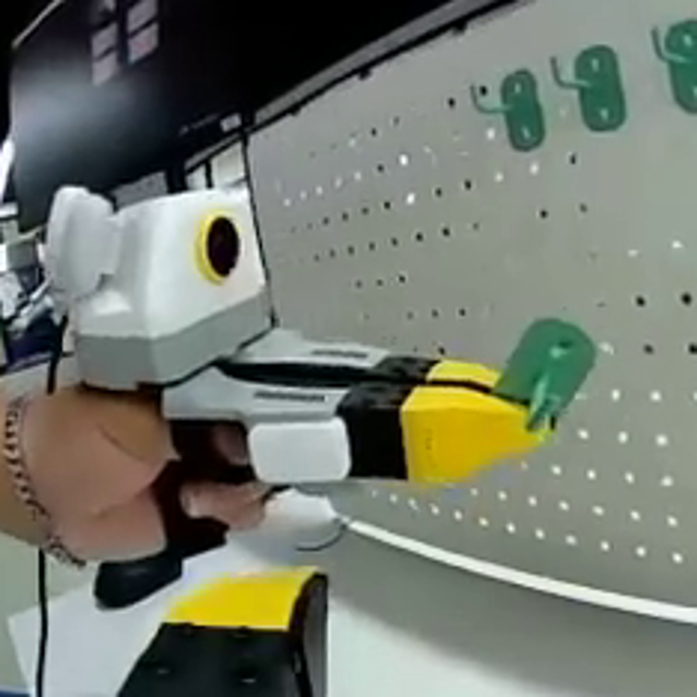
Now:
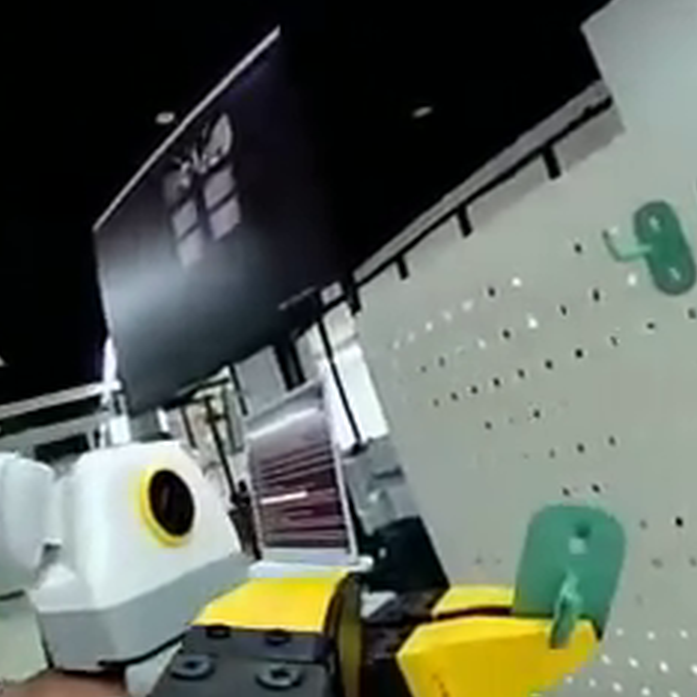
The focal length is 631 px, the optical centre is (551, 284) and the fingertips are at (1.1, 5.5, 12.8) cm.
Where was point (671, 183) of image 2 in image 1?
[537, 55]
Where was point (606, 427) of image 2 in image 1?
[450, 261]
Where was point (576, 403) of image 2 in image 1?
[428, 238]
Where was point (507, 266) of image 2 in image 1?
[391, 109]
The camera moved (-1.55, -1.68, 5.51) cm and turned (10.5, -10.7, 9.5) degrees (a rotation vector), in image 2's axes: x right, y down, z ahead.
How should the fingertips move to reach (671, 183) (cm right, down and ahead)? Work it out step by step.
In image 1: (537, 55)
Lens distortion: too large to triangulate
Estimated depth: about 28.5 cm
Right of the camera: about 5.6 cm
Down from the camera: about -4.7 cm
From the fingertips = (right, down, depth) - fingertips = (5.6, -4.7, 28.5) - (1.1, 5.5, 12.8) = (4.5, -10.2, 15.7) cm
Would closing now pinch that exact spot? no
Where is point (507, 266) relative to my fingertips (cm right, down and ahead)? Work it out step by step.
In image 1: (391, 109)
Lens distortion: too large to triangulate
Estimated depth: about 37.2 cm
Right of the camera = (x - centre x) * depth / focal length = (507 - 551) * 37.2 / 631 = -2.6 cm
Down from the camera = (y - centre y) * depth / focal length = (266 - 284) * 37.2 / 631 = -1.1 cm
From the fingertips = (right, down, depth) - fingertips = (-2.6, -1.1, 37.2) - (1.1, 5.5, 12.8) = (-3.7, -6.6, 24.4) cm
Would closing now pinch that exact spot? no
